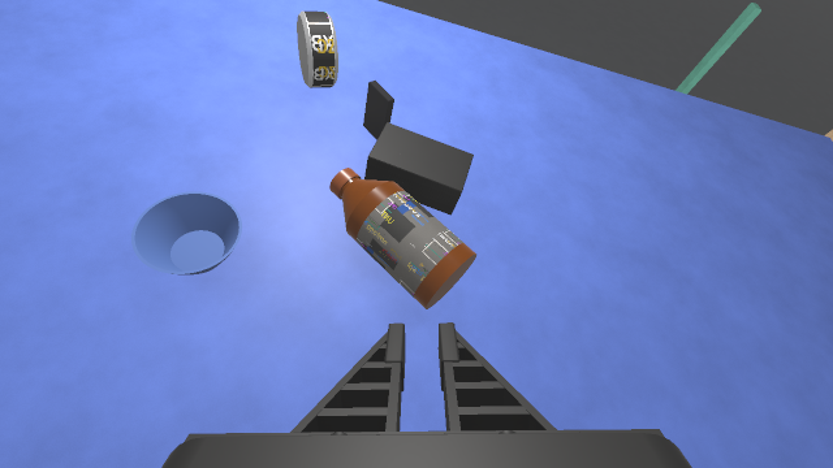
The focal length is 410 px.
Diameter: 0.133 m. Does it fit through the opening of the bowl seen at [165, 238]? no
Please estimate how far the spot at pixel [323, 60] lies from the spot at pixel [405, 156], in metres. 0.155 m
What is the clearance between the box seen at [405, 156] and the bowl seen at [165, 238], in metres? 0.137 m
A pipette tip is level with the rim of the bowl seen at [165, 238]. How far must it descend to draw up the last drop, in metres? 0.033 m
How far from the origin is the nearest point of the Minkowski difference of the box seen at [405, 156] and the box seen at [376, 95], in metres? 0.007 m
